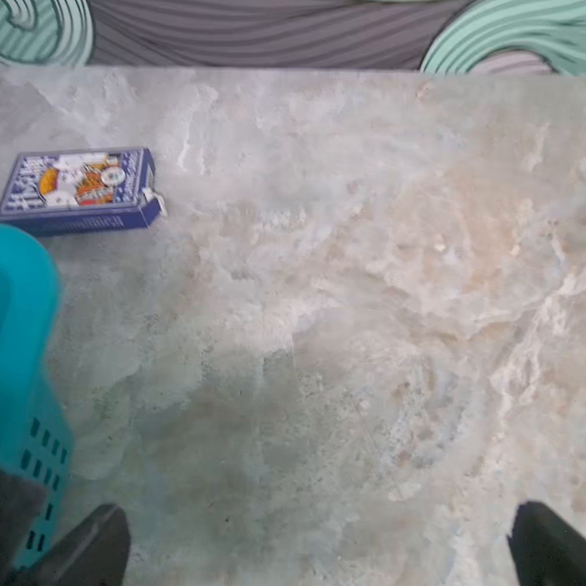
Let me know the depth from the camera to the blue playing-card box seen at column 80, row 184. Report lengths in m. About 0.264 m
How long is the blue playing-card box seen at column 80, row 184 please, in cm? About 9.9 cm
